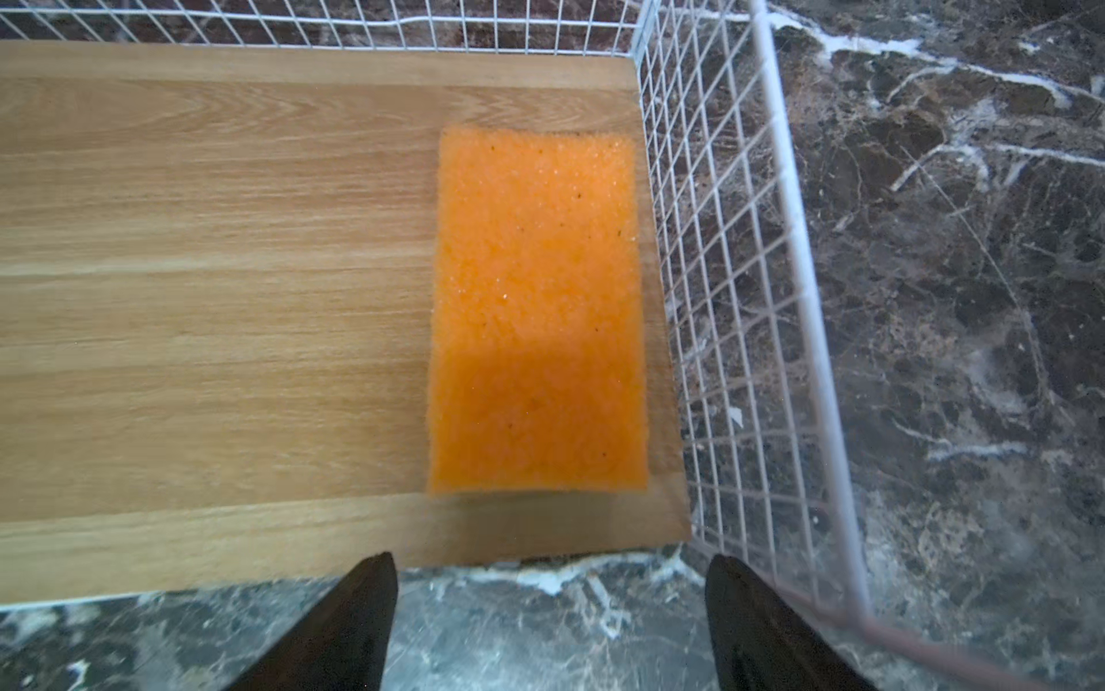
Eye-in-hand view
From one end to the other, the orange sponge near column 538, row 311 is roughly 12cm.
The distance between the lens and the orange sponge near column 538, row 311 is 13cm.
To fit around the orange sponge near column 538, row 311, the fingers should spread 7cm.
